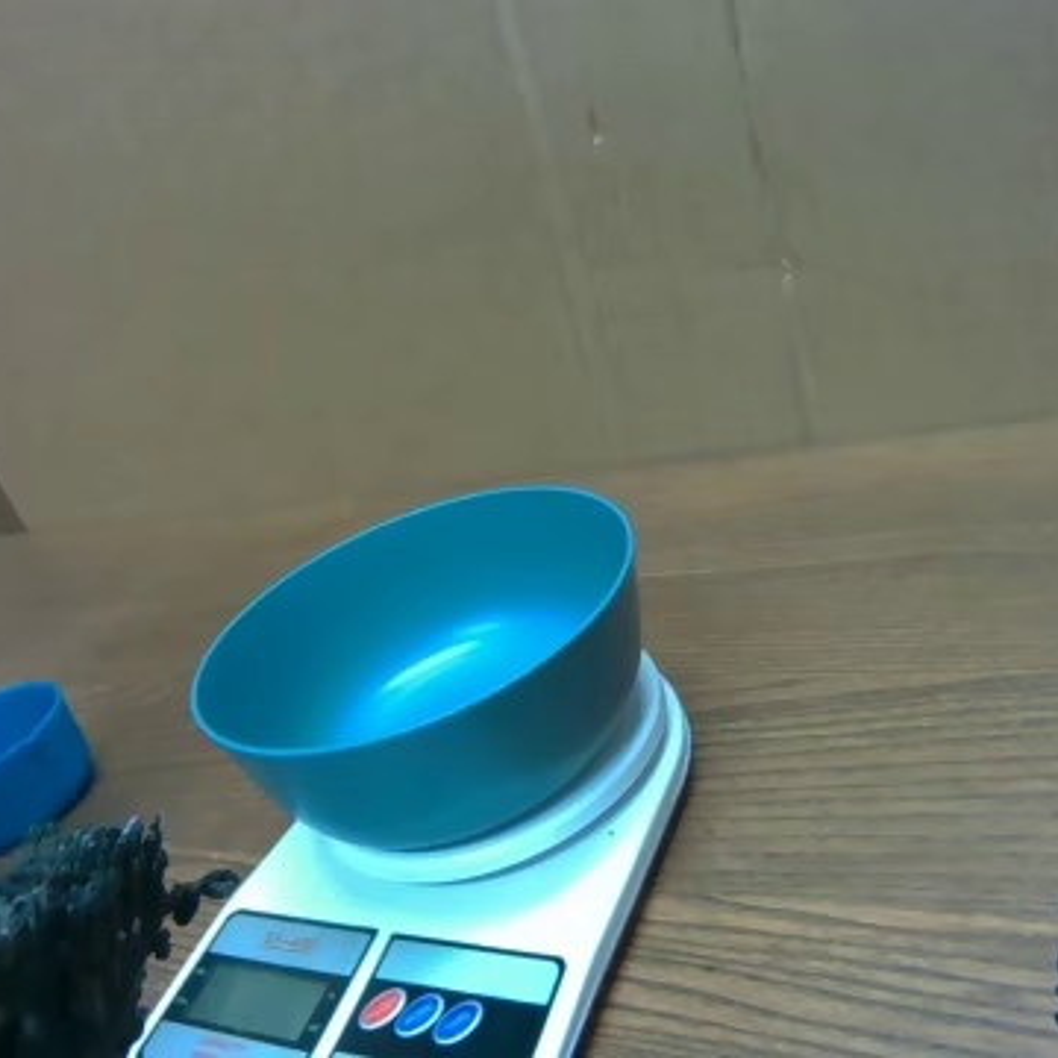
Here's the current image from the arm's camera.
Let's figure out how wide the bowl at column 415, row 680 is. (in centimetres) Digits only.
13.5
Estimate depth: the blue scoop at column 10, row 783. (in centimetres) Digits only.
44.9
Say which is more distant from the camera: the bowl at column 415, row 680 or the scale.
bowl
Distance from the blue scoop at column 10, row 783 to the scale at column 377, row 953? (in centimetres) Digits only.
25.1
